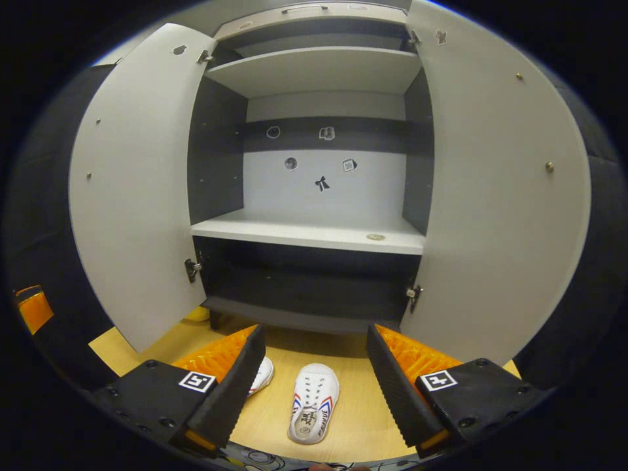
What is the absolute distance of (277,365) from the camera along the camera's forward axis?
36.9 cm

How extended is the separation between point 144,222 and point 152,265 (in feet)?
0.288

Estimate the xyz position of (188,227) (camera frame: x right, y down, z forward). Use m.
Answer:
(-0.259, -0.019, 0.374)

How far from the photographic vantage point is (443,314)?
22.2 cm

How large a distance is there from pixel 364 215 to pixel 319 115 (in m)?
0.361

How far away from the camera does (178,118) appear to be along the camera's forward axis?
27.3cm

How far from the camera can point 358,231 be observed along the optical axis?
397 mm

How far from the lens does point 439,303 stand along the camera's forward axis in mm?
239

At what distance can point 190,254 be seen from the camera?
0.384m

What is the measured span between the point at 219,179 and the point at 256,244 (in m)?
0.252

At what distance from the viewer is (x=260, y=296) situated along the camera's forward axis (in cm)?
46.8

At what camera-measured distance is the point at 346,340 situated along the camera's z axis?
1.540 ft

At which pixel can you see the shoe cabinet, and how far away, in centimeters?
(307,231), 38.4 centimeters

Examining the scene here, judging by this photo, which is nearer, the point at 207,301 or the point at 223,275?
the point at 207,301

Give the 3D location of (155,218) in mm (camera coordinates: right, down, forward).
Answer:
(-274, -35, 284)

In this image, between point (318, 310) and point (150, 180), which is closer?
point (150, 180)

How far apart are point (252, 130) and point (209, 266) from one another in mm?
467

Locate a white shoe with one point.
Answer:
[313, 403]

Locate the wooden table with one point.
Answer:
[354,418]

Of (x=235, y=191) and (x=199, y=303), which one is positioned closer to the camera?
(x=199, y=303)
